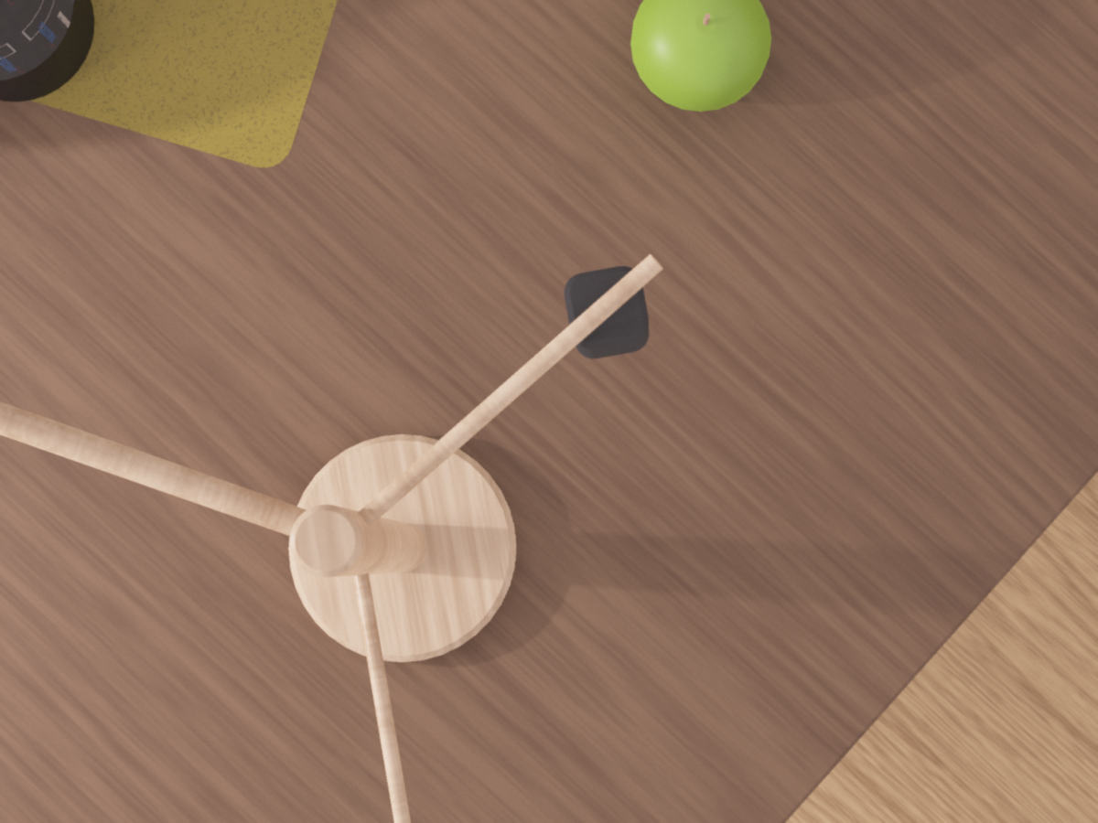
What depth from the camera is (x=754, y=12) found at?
86.2 cm

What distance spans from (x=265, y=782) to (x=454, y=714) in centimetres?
9.4

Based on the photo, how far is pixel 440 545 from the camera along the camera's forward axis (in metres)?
0.881

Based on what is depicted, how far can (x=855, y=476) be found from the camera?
896 mm

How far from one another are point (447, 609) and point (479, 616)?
0.015 meters

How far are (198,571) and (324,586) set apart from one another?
0.063m

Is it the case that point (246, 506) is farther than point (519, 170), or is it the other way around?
point (519, 170)

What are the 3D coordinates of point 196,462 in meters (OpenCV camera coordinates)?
(-0.167, 0.024, 0.898)

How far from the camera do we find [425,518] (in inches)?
34.71

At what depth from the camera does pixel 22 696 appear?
89.0cm

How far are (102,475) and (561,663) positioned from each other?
0.235 m

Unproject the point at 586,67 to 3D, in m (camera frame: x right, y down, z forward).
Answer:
(0.018, -0.166, 0.912)

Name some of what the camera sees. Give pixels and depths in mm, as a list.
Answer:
- plug [618,325]: 610 mm

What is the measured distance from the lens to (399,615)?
878 mm

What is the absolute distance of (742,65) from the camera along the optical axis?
860mm

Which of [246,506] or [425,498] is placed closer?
[246,506]

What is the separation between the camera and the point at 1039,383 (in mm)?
899

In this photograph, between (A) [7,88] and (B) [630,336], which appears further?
(A) [7,88]
